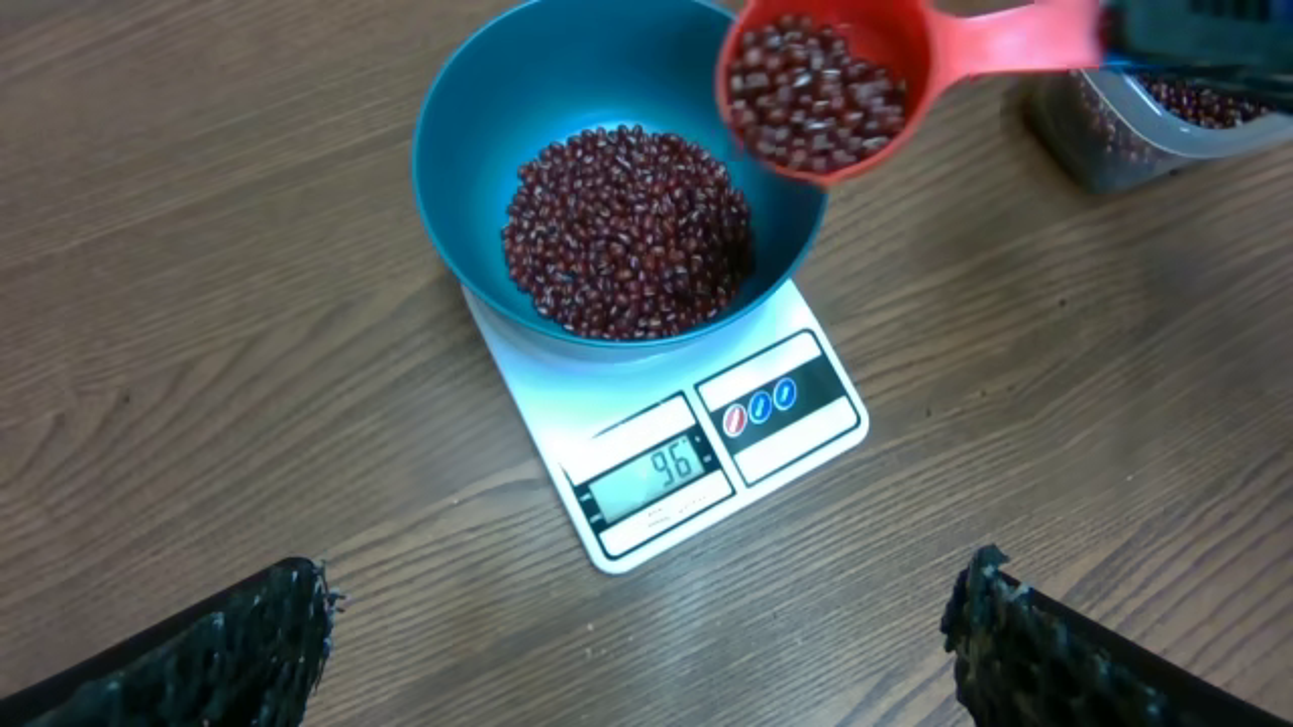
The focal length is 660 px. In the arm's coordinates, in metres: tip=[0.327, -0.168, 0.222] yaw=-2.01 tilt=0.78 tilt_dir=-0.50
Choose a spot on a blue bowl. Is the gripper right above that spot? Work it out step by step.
Blue bowl: at (572, 67)
Going straight down, the gripper lands at: (618, 589)
Error right in the picture: about -0.029 m
Error up in the picture: about 0.238 m
Picture right, in the arm's axes = (cos(yaw), sin(yaw)) = (cos(-2.01), sin(-2.01)) = (-0.425, -0.905)
Picture up, in the arm's axes = (-sin(yaw), cos(yaw)) = (0.905, -0.425)
Move = error right * picture right + error up * picture up = -0.029 * (-0.425, -0.905) + 0.238 * (0.905, -0.425) = (0.228, -0.075) m
Goal = tip + move = (0.327, -0.168) + (0.228, -0.075) = (0.555, -0.243) m
Distance to move = sqrt(0.228^2 + (-0.075)^2) = 0.240 m
Lined up (within 0.02 m)? 0.240 >= 0.02, so no
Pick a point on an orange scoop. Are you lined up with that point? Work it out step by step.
Orange scoop: at (936, 47)
Going straight down, the gripper lands at: (618, 589)
Error right in the picture: about 0.084 m
Error up in the picture: about 0.148 m
Picture right, in the arm's axes = (cos(yaw), sin(yaw)) = (cos(-2.01), sin(-2.01)) = (-0.425, -0.905)
Picture up, in the arm's axes = (-sin(yaw), cos(yaw)) = (0.905, -0.425)
Move = error right * picture right + error up * picture up = 0.084 * (-0.425, -0.905) + 0.148 * (0.905, -0.425) = (0.098, -0.139) m
Goal = tip + move = (0.327, -0.168) + (0.098, -0.139) = (0.425, -0.307) m
Distance to move = sqrt(0.098^2 + (-0.139)^2) = 0.170 m
Lined up (within 0.02 m)? 0.170 >= 0.02, so no
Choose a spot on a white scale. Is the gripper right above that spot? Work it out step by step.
White scale: at (679, 431)
Going straight down, the gripper lands at: (618, 589)
Error right in the picture: about 0.027 m
Error up in the picture: about 0.074 m
Picture right, in the arm's axes = (cos(yaw), sin(yaw)) = (cos(-2.01), sin(-2.01)) = (-0.425, -0.905)
Picture up, in the arm's axes = (-sin(yaw), cos(yaw)) = (0.905, -0.425)
Move = error right * picture right + error up * picture up = 0.027 * (-0.425, -0.905) + 0.074 * (0.905, -0.425) = (0.055, -0.056) m
Goal = tip + move = (0.327, -0.168) + (0.055, -0.056) = (0.382, -0.224) m
Distance to move = sqrt(0.055^2 + (-0.056)^2) = 0.078 m
Lined up (within 0.02 m)? 0.078 >= 0.02, so no
